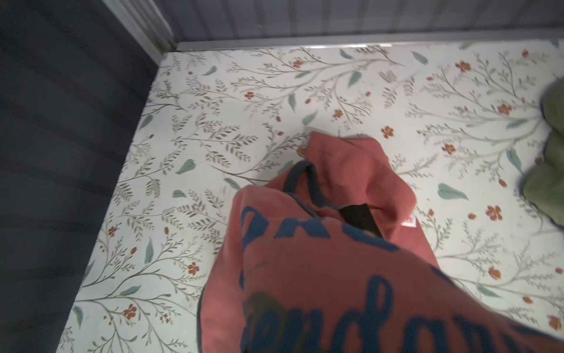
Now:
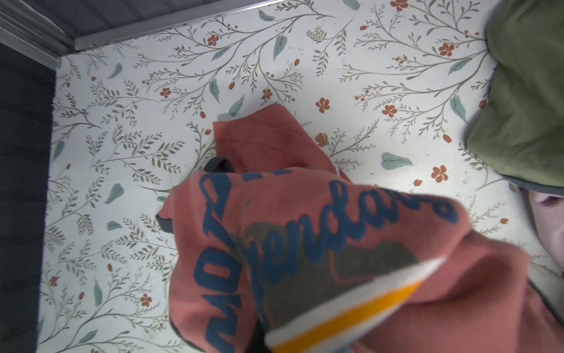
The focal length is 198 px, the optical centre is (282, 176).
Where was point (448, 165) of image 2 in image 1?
[503, 207]
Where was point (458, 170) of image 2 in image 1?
[513, 213]
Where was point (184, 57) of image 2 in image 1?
[270, 72]
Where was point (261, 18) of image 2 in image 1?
[341, 55]
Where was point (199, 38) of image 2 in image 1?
[286, 60]
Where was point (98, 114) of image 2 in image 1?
[187, 101]
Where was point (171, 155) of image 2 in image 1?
[244, 145]
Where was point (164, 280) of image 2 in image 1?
[214, 253]
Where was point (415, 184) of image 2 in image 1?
[469, 217]
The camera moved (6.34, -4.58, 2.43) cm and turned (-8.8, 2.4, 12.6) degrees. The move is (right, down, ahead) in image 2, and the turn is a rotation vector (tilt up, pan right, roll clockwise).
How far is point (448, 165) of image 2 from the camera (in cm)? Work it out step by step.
Same point in image 1: (503, 207)
Lens distortion: small
Without the rotation = (503, 207) rotated by (8.8, -2.4, -12.6) degrees = (485, 130)
Parallax in x = 485 - 448 = 37 px
Pixels from centre = 485 - 282 = 203 px
Depth = (focal length * move right - pixels from centre * move ahead) / parallax = (198 * 6.34 - 203 * 2.43) / 37 = (1255.32 - 493.29) / 37 = 762.03 / 37 = 20.6 cm
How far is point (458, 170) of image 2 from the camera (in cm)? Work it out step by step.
Same point in image 1: (513, 213)
Lens distortion: small
Without the rotation = (513, 213) rotated by (8.8, -2.4, -12.6) degrees = (494, 134)
Parallax in x = 494 - 458 = 36 px
Pixels from centre = 494 - 282 = 212 px
Depth = (focal length * move right - pixels from centre * move ahead) / parallax = (198 * 6.34 - 212 * 2.43) / 36 = (1255.32 - 515.16) / 36 = 740.16 / 36 = 20.6 cm
